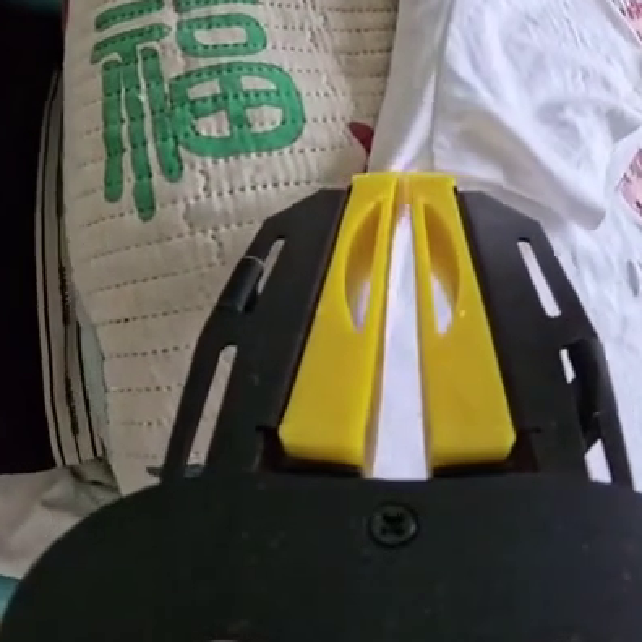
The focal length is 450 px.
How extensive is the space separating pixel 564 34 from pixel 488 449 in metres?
0.230

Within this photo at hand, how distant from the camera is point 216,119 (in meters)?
0.150

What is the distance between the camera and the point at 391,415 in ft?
0.557

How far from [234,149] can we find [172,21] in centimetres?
6.2

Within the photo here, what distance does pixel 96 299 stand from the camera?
0.515 feet

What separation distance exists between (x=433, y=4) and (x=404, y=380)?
160mm

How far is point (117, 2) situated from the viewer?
0.484 ft

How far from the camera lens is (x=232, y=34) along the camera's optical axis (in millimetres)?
151

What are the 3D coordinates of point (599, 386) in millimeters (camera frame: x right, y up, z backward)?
(45, -14, -69)

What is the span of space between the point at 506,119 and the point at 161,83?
143 mm

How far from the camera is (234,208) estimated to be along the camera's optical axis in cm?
15.0

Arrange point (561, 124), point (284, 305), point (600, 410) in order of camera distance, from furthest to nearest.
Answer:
point (561, 124) → point (284, 305) → point (600, 410)

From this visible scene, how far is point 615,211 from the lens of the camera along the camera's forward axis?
191 mm

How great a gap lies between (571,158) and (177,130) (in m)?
0.172

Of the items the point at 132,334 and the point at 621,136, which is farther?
the point at 621,136

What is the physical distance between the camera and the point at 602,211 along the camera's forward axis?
0.583ft

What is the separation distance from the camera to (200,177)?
0.488 feet

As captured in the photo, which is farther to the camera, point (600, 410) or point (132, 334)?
point (132, 334)

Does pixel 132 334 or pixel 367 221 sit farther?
pixel 132 334

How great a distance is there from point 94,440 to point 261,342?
288 millimetres

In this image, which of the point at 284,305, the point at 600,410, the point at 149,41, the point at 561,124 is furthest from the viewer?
the point at 561,124

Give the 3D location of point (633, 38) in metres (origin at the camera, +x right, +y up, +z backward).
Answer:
(0.197, 0.167, -0.201)

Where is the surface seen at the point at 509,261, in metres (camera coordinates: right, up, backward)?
(0.038, 0.011, -0.086)
